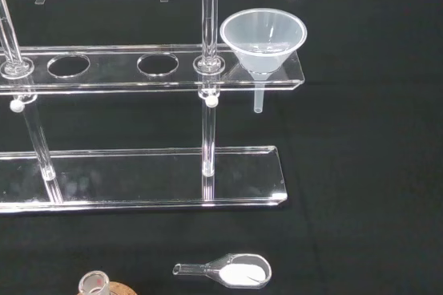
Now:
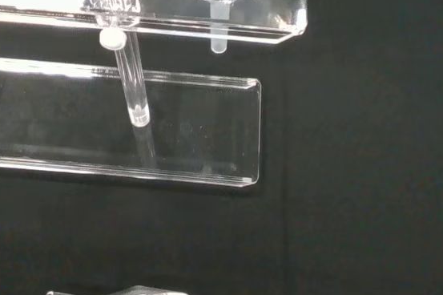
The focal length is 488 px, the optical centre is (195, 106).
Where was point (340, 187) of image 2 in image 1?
[337, 198]
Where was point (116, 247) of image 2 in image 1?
[208, 241]
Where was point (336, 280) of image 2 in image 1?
[345, 246]
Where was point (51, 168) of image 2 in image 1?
[159, 204]
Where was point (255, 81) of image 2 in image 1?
[273, 147]
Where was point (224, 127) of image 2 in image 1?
[260, 173]
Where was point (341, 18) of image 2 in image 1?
[317, 111]
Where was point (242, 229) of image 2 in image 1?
[282, 225]
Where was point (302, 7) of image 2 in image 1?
[299, 73]
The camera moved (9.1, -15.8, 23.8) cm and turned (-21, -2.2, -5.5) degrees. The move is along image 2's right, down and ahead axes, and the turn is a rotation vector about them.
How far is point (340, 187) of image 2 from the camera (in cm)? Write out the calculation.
In image 1: (337, 198)
Lens distortion: small
With the camera's turn undone = (337, 198) rotated by (21, 2.2, 5.5) degrees = (356, 32)
Parallax in y = 32 - 187 = -155 px
Pixels from centre = 32 - 106 = -74 px
Depth = (focal length * move down - pixels from centre * move ahead) / parallax = (488 * (-15.8) - (-74) * 23.8) / (-155) = (-7710.4 - (-1761.2)) / (-155) = -5949.2 / (-155) = 38.4 cm
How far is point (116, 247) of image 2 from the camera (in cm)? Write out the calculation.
In image 1: (208, 241)
Lens distortion: small
With the camera's turn undone = (208, 241) rotated by (21, 2.2, 5.5) degrees = (222, 61)
Parallax in y = 61 - 247 = -186 px
Pixels from centre = 61 - 106 = -45 px
Depth = (focal length * move down - pixels from centre * move ahead) / parallax = (488 * (-15.8) - (-45) * 23.8) / (-186) = (-7710.4 - (-1071)) / (-186) = -6639.4 / (-186) = 35.7 cm
